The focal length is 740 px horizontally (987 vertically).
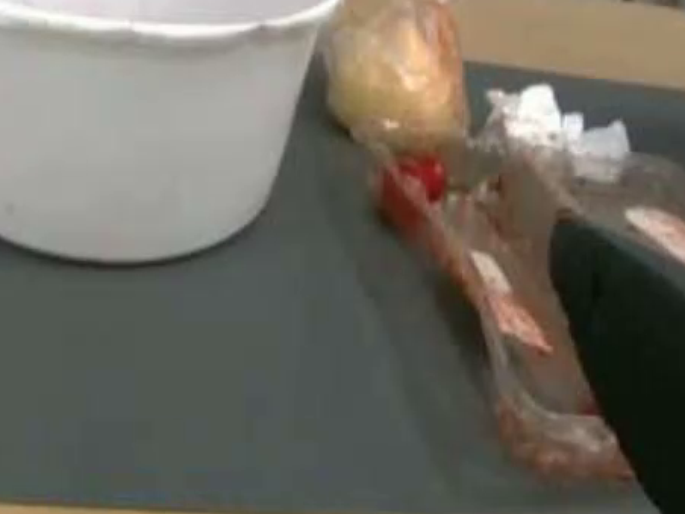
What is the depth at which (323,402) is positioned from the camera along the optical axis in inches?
11.33

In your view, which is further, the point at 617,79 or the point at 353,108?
the point at 617,79

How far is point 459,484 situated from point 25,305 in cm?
17.6

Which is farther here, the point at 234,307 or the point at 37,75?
the point at 234,307

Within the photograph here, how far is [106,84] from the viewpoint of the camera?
27.1 centimetres

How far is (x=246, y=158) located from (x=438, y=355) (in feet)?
0.347

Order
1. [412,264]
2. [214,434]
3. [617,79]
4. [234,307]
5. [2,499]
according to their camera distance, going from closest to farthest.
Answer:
1. [2,499]
2. [214,434]
3. [234,307]
4. [412,264]
5. [617,79]

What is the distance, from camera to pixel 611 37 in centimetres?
79.5

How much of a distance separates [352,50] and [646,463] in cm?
36.3

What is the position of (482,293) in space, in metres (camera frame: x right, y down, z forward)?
(0.057, 0.011, 0.329)

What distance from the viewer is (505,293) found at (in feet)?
1.137

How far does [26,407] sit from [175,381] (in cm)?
5.6

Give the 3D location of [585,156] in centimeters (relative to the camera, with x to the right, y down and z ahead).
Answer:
(14.0, -4.5, 46.8)

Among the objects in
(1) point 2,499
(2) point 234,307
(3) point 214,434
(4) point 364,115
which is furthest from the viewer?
(4) point 364,115

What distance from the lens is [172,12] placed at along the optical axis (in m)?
0.440

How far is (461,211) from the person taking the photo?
399 millimetres

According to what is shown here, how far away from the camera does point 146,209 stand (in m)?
0.309

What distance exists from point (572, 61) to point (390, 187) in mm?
368

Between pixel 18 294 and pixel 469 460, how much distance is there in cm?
18.4

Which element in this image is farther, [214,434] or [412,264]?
[412,264]

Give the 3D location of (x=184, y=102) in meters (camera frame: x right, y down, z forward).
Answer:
(-0.064, -0.047, 0.288)

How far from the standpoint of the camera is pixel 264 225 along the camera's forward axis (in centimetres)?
37.0

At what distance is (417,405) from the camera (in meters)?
0.300
